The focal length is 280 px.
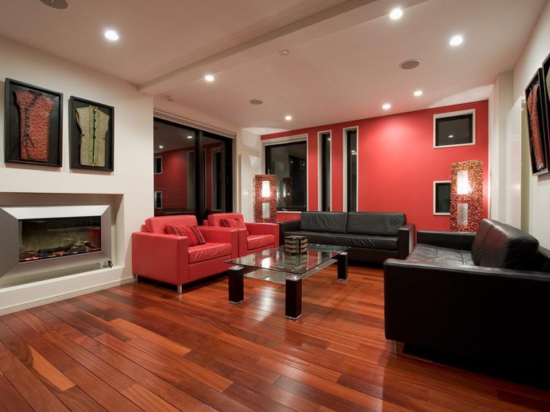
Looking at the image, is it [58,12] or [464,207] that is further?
[464,207]

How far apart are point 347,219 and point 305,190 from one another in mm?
1526

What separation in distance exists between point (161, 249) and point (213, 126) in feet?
10.1

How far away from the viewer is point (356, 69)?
354 cm

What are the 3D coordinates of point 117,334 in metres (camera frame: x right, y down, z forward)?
(-1.31, 1.07, 2.33)

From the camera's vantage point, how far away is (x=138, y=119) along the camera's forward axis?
4025mm

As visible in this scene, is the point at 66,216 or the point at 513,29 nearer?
the point at 513,29

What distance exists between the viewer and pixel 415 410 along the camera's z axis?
144 cm

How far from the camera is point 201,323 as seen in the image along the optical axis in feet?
8.27

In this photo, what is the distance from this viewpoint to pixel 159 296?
3266mm

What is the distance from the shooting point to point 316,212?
231 inches

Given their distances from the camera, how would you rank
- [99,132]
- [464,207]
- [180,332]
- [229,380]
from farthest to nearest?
[464,207]
[99,132]
[180,332]
[229,380]

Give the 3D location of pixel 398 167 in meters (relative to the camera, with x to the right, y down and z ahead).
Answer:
(2.41, -0.75, 5.36)

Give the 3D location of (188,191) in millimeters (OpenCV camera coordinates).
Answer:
(-1710, -288, 5527)

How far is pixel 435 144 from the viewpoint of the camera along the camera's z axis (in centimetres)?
502

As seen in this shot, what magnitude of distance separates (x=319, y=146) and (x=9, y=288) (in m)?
5.53

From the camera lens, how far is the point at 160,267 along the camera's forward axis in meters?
3.50

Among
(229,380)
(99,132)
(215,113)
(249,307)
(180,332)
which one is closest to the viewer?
(229,380)

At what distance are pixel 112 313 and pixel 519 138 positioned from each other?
4.79 metres

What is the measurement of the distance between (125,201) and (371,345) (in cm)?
350

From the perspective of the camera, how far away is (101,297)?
3269 millimetres

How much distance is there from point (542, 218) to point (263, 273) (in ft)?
9.44

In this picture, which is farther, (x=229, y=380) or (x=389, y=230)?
(x=389, y=230)
